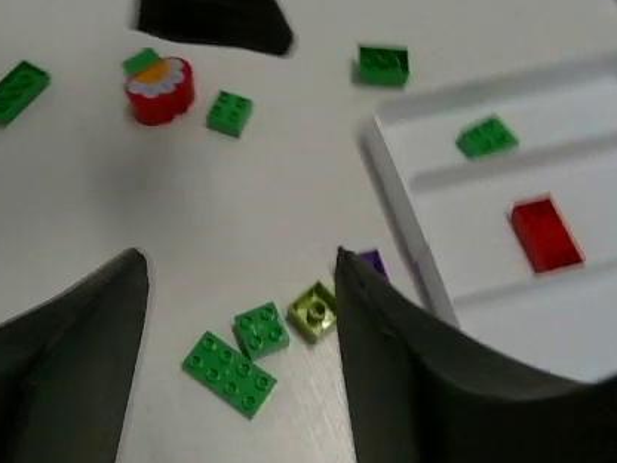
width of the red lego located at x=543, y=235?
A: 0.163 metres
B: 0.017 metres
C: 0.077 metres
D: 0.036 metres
D
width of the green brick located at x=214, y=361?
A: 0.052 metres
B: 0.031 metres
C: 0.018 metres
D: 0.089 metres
B
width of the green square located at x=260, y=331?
0.032 metres
